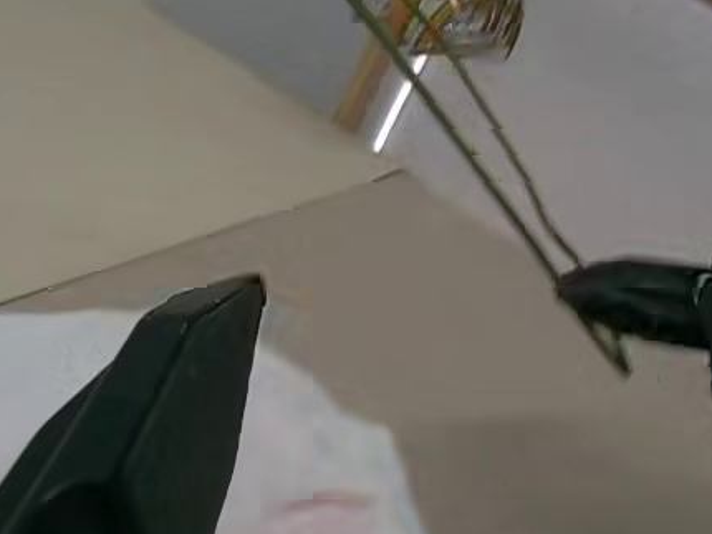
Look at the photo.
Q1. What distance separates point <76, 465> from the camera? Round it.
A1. I'd say 6 cm.

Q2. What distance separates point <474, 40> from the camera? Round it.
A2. I'd say 71 cm.

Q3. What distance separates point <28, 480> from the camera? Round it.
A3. I'd say 6 cm.

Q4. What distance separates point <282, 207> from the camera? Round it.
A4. I'd say 51 cm.

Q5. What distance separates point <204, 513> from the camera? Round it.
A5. I'd say 8 cm.

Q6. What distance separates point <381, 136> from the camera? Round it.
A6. I'd say 79 cm.

